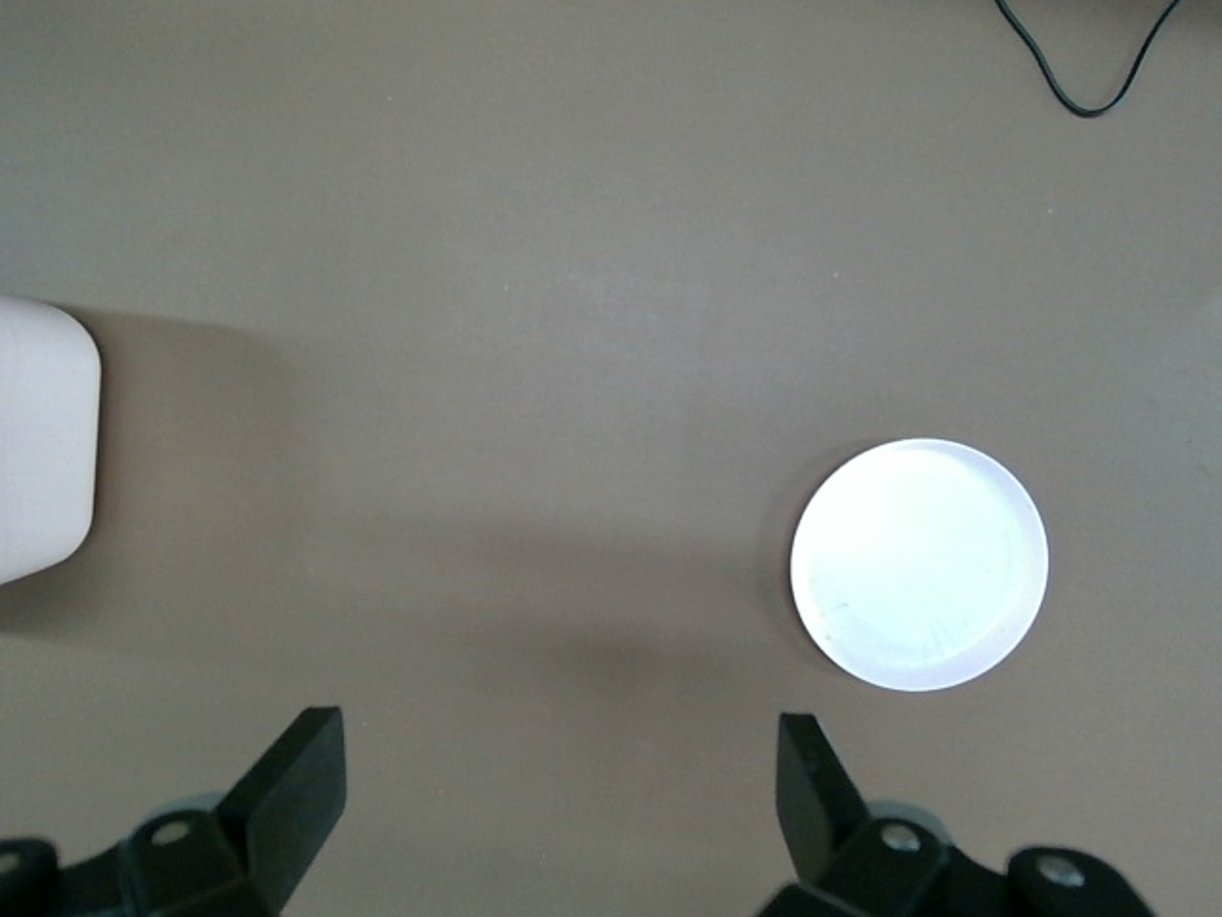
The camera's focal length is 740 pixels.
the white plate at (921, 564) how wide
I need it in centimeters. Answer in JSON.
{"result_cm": 18.8}
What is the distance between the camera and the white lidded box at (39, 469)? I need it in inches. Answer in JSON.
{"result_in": 19.0}
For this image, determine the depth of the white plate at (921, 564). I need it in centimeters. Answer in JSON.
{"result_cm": 54.7}
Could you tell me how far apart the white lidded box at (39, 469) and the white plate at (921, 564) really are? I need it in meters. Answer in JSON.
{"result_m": 0.615}
